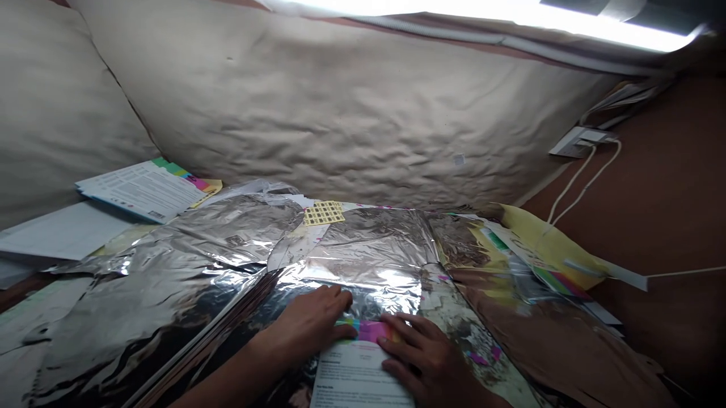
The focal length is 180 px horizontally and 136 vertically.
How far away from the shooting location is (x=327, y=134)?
0.466 m

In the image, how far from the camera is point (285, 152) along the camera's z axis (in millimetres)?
509

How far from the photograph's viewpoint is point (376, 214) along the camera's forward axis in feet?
2.059

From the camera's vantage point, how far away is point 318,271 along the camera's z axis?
1.288 ft

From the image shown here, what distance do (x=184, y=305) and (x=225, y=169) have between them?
0.468 m

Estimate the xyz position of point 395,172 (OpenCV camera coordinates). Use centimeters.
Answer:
(12.5, -12.7, 55.0)

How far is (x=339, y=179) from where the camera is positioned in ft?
1.893

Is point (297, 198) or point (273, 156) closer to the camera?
point (273, 156)

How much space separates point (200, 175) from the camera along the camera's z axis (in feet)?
1.947

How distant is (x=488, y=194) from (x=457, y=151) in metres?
0.267

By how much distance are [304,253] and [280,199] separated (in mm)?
277

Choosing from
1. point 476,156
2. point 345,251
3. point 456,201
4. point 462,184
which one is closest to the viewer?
point 345,251

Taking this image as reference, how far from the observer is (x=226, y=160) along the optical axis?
1.732 feet

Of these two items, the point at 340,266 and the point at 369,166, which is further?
the point at 369,166

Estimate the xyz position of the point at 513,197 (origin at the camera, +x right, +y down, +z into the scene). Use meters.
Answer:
(0.566, -0.030, 0.631)

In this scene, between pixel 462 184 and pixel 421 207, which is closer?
pixel 462 184

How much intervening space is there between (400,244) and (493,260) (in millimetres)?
306

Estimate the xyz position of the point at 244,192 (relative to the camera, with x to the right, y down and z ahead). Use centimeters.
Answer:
(-36.0, -5.1, 57.9)

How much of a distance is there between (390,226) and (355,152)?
32.1 centimetres

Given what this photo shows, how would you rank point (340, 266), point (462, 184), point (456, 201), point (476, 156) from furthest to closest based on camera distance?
point (456, 201), point (462, 184), point (476, 156), point (340, 266)

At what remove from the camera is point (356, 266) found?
16.55 inches

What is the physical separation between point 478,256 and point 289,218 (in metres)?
0.590

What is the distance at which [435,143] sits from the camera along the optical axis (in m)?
0.481
